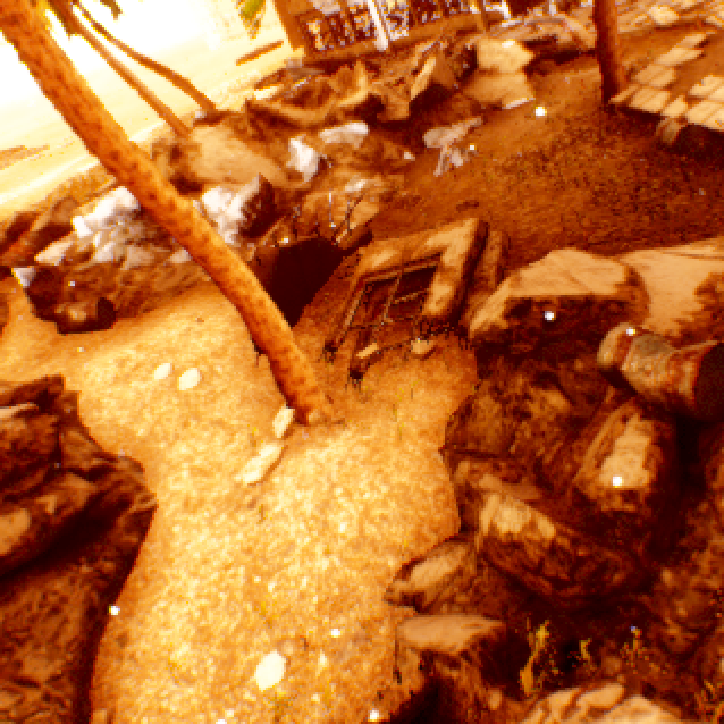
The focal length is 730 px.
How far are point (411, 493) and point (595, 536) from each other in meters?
2.11

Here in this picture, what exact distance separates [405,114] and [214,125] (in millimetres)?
4795

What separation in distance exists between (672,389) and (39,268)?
11.2 meters

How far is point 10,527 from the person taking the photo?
671 centimetres

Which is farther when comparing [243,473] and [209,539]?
[243,473]

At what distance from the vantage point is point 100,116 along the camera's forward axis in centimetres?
493

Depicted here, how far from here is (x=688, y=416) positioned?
4884 millimetres

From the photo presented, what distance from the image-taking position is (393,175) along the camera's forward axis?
1385 centimetres

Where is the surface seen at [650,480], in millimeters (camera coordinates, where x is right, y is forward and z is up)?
(1897, 4745, -760)

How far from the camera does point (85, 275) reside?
13.3 metres

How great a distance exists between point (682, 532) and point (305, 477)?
354 cm

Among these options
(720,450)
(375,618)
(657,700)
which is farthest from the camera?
(375,618)

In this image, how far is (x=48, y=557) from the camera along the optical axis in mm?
6999

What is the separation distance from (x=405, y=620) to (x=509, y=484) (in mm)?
1393

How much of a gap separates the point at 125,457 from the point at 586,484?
543 cm

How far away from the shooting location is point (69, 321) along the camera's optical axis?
40.6ft

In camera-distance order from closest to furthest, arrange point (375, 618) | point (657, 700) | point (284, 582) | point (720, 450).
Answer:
point (657, 700) → point (720, 450) → point (375, 618) → point (284, 582)

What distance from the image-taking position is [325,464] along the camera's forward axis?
284 inches

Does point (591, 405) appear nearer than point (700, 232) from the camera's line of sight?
Yes

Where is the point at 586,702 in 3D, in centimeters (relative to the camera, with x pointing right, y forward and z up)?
(125, 414, -186)

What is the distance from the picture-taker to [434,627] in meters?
5.20

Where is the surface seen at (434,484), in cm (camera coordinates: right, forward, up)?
(68, 675, -110)

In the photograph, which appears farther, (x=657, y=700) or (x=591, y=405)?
(x=591, y=405)
